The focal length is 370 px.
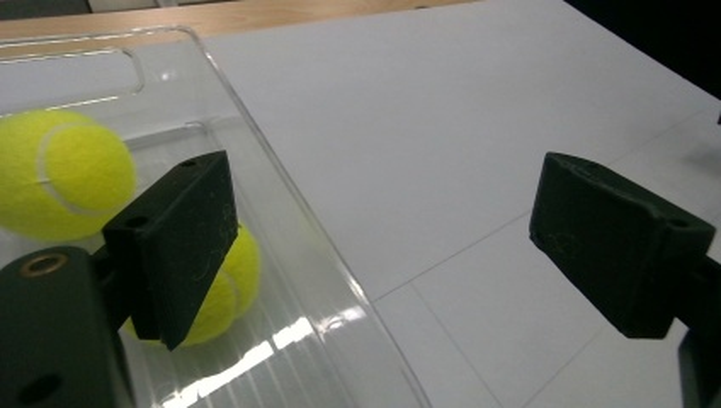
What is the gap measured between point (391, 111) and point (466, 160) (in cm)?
8.1

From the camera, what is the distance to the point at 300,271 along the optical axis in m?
0.222

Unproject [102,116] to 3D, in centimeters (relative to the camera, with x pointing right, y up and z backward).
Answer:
(-18.4, 6.3, -26.2)

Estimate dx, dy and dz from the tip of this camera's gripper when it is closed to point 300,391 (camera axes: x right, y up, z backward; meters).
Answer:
(-0.035, -0.098, -0.075)

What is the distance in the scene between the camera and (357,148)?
0.296 m

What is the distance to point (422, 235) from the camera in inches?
10.13

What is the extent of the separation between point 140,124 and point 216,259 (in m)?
0.225

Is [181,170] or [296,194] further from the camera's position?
[296,194]

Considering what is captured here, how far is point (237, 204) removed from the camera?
241 millimetres

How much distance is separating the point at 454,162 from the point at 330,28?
21.7cm

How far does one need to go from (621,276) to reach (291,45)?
36.7 centimetres

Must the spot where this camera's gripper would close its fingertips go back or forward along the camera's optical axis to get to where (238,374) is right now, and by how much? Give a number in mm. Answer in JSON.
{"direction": "forward", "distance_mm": 74}

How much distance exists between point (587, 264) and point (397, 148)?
23.3 cm

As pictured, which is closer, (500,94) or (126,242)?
(126,242)

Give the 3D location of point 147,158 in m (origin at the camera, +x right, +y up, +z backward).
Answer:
(-0.143, 0.030, -0.246)

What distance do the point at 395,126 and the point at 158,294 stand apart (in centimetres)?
27.8

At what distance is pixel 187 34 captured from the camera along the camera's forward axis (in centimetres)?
22.4

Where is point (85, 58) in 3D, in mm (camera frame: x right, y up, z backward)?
(-228, 121, -304)

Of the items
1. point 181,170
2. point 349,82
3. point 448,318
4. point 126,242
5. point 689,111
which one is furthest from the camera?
point 689,111

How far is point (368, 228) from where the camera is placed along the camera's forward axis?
25.2cm

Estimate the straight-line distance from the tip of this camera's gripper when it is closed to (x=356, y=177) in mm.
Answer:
170

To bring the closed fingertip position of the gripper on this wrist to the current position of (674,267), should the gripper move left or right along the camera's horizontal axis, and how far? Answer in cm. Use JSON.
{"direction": "right", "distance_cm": 5.2}

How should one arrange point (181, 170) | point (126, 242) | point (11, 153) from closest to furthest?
point (126, 242), point (181, 170), point (11, 153)

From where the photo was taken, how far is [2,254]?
0.189 meters

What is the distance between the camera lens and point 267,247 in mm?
227

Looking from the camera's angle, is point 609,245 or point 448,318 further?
point 448,318

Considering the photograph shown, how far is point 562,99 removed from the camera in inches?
16.27
